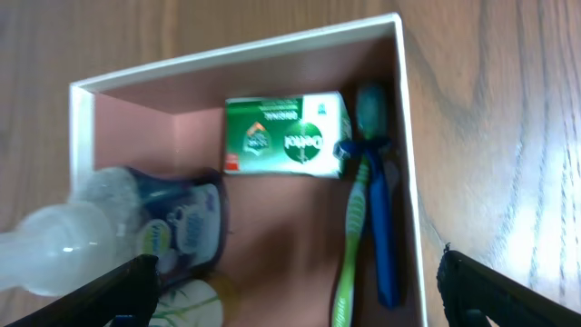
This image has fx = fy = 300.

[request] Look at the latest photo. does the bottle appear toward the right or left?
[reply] left
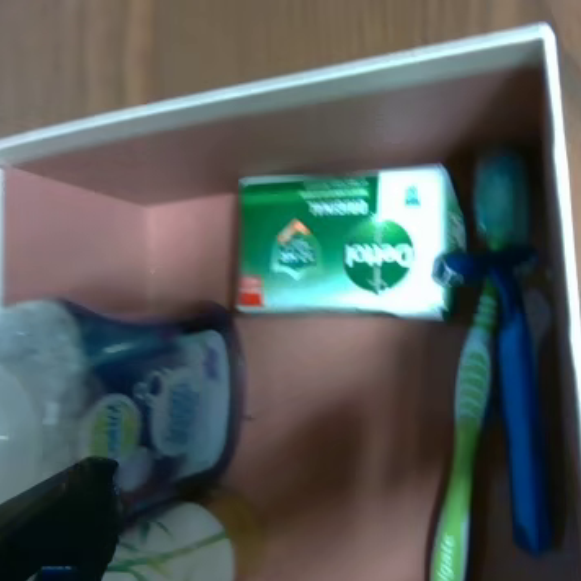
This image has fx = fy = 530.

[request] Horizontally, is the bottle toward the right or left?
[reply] left
